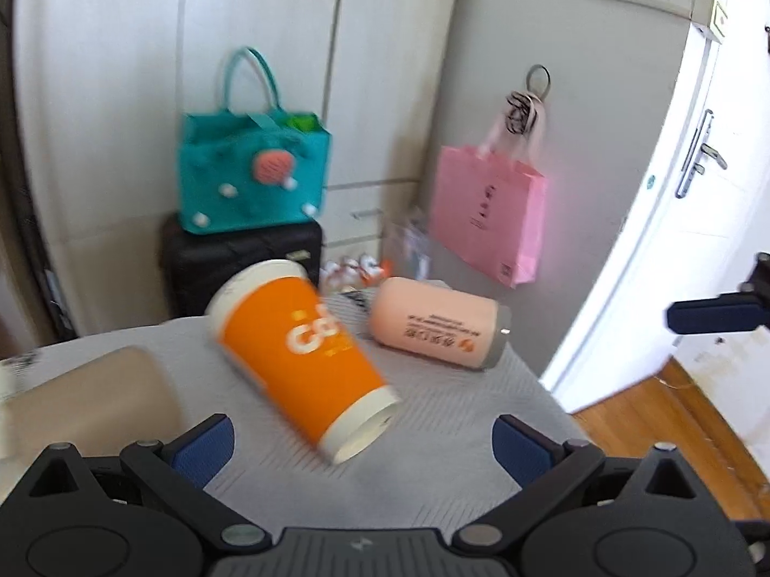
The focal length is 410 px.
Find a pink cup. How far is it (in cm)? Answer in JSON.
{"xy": [435, 323], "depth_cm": 32.2}
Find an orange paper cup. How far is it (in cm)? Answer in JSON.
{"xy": [303, 355], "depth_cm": 25.1}
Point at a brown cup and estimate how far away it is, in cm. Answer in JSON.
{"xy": [94, 393], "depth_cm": 19.0}
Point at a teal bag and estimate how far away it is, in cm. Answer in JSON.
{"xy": [254, 168], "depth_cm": 66.8}
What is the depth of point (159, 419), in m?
0.210
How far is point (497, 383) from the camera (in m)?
0.346
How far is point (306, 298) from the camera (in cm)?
27.9
